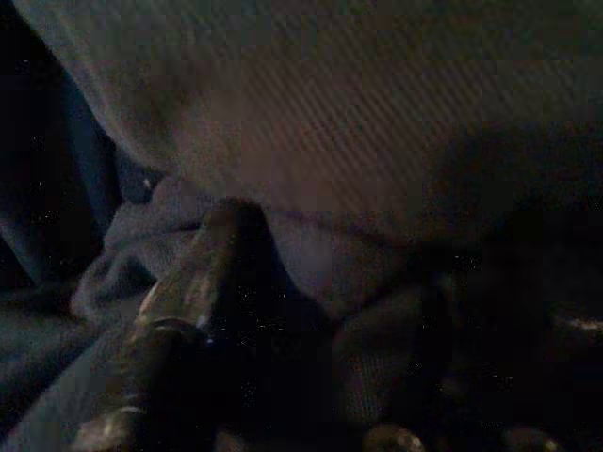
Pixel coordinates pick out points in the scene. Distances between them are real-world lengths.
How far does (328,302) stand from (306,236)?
16 millimetres

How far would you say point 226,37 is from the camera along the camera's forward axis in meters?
0.055

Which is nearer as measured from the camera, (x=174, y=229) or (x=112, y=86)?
(x=112, y=86)

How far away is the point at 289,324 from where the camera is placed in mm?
78

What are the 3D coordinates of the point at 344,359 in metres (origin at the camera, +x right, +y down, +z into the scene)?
(0.008, 0.027, 0.074)

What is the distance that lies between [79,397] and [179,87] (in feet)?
0.179

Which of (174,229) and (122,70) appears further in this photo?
(174,229)

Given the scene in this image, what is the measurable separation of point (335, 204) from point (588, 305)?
0.044 m

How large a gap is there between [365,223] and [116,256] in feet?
0.225

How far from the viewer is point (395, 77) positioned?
5.3 cm

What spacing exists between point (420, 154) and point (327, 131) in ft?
0.046

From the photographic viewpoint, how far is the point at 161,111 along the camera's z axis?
6.4cm

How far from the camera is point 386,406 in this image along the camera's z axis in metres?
0.070

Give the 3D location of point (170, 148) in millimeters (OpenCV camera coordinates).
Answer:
(-23, -13, 67)

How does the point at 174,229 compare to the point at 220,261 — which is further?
the point at 174,229

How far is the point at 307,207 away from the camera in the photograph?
6.6 cm

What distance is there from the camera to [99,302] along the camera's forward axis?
9.5 centimetres

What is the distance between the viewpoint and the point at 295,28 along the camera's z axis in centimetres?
5.3

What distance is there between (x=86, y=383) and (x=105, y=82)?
51 millimetres

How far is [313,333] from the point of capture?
0.077m

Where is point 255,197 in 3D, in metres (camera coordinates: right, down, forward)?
(-0.009, -0.004, 0.071)
